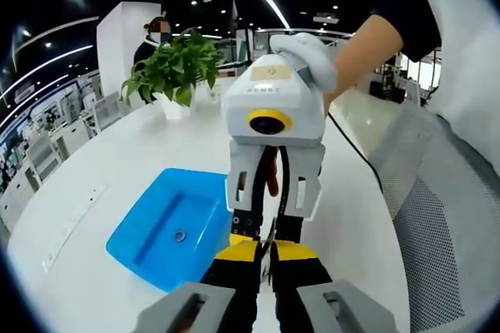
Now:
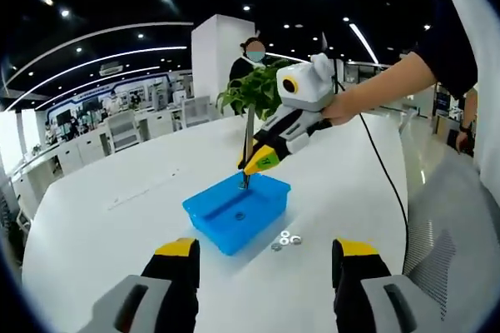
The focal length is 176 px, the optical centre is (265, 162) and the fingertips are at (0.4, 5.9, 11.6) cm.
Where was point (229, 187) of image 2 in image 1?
[155, 199]
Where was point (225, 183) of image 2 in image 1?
[149, 194]
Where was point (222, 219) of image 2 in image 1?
[158, 249]
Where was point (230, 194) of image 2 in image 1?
[160, 208]
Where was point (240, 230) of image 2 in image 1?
[184, 257]
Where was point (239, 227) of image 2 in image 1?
[181, 253]
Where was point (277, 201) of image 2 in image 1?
[217, 199]
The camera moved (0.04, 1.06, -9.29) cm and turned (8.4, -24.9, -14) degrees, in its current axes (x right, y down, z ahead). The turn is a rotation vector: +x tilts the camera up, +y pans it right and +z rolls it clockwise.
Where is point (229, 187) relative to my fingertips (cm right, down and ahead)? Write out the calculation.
In image 1: (155, 199)
Lens distortion: large, but it has little effect on this depth
Without the rotation = (155, 199) rotated by (-8.4, 24.9, 14) degrees = (233, 203)
Parallax in y = 203 - 187 = 16 px
Pixels from centre = 203 - 162 = 41 px
Depth = (focal length * move down - pixels from centre * move ahead) / parallax = (176 * 1.06 - 41 * (-9.29)) / 16 = (186.56 - (-380.89)) / 16 = 567.45 / 16 = 35.5 cm
Right of the camera ≈ -7.4 cm
Down from the camera ≈ 5.2 cm
From the fingertips = (right, down, depth) - fingertips = (-7.4, 5.2, 35.5) - (0.4, 5.9, 11.6) = (-7.8, -0.7, 23.9) cm
Between the fingers? no
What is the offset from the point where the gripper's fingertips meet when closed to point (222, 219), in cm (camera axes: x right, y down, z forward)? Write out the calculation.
In image 1: (158, 249)
Lens distortion: too large to triangulate
Depth ≈ 31.3 cm
Right of the camera ≈ -8.0 cm
Down from the camera ≈ 10.7 cm
From the fingertips = (right, down, depth) - fingertips = (-8.0, 10.7, 31.3) - (0.4, 5.9, 11.6) = (-8.4, 4.8, 19.7) cm
Between the fingers? no
